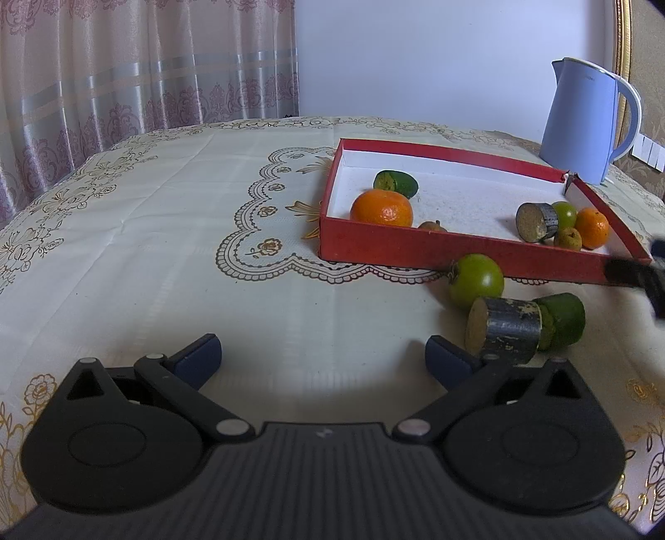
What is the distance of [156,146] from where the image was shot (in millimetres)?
456

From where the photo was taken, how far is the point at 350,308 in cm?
17.6

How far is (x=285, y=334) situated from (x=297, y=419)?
50 millimetres

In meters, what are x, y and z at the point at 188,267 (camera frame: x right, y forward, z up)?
(-0.096, 0.204, -0.003)

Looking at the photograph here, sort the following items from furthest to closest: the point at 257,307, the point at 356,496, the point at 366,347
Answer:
the point at 257,307
the point at 366,347
the point at 356,496

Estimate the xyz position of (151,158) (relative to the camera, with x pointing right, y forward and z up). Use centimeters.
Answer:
(-27.0, 41.0, 16.4)

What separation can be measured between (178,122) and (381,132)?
0.671 m

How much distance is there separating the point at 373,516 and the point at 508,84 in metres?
1.226

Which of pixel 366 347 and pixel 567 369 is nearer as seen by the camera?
pixel 567 369

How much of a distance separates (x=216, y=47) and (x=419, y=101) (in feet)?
2.433

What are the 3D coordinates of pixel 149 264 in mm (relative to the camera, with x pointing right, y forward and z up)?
(-132, 206, -1)

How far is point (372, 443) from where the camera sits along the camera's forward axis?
0.181ft

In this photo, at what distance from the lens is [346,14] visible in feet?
2.942

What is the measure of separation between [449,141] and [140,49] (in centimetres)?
78.8

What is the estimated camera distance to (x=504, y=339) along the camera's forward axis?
5.02 inches

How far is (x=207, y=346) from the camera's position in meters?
0.123

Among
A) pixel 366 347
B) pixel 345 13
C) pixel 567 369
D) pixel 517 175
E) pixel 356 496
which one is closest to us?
pixel 356 496

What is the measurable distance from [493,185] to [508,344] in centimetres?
25.6

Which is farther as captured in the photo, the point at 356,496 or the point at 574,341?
the point at 574,341

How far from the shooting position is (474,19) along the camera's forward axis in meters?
0.727

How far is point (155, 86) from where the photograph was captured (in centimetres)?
68.3

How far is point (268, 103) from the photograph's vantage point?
1.130 metres
